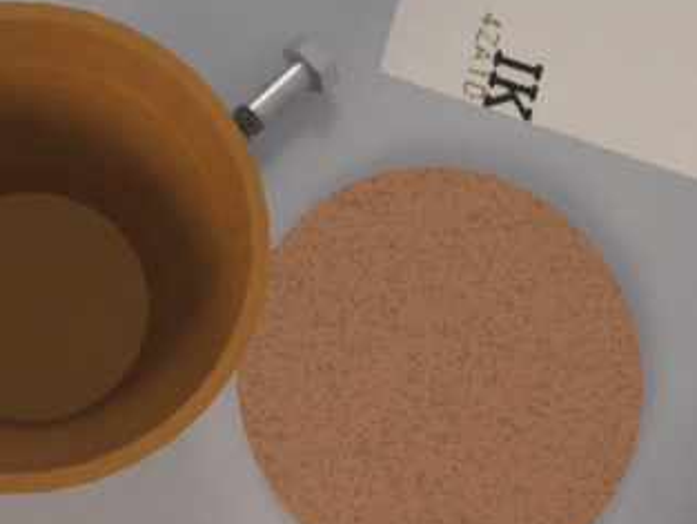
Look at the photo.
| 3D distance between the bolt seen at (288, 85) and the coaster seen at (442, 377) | 0.074m |
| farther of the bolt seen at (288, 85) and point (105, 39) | The bolt seen at (288, 85) |
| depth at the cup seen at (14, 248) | 0.256m |
